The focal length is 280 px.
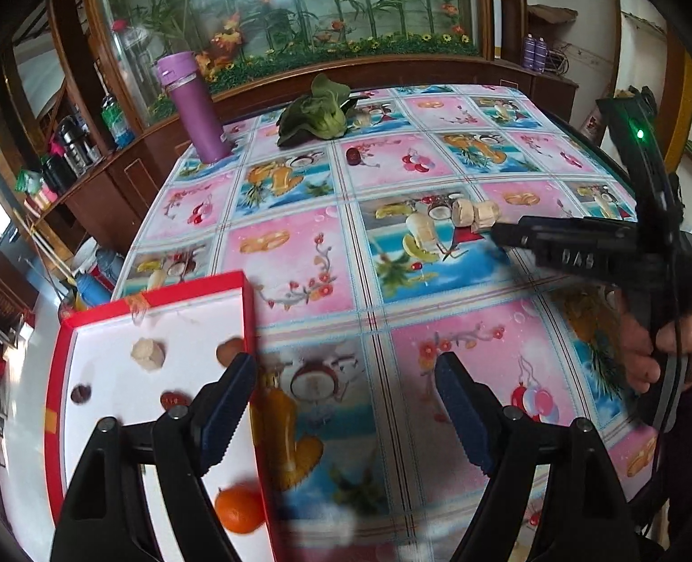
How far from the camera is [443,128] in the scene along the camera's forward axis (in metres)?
0.379

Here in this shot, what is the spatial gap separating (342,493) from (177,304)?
0.209m

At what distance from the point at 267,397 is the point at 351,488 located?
0.085 meters

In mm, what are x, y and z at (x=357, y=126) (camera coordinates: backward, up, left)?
(-410, 258, -19)

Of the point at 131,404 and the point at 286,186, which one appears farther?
the point at 286,186

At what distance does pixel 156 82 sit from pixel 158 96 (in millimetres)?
82

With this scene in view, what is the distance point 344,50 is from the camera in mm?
915

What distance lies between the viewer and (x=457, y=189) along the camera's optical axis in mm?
277

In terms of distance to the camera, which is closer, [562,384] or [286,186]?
[562,384]

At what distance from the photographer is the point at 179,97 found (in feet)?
1.008

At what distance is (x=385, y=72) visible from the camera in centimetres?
97.1

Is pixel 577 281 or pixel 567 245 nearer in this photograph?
pixel 567 245

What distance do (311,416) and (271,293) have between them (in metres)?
0.110

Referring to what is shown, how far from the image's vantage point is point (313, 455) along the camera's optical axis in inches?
5.89

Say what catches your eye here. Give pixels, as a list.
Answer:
- red tray [64,347]

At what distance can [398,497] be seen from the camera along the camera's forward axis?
4.97 inches

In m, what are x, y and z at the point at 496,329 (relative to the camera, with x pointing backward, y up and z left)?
(-0.181, -0.036, -0.112)

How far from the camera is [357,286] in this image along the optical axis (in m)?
0.222
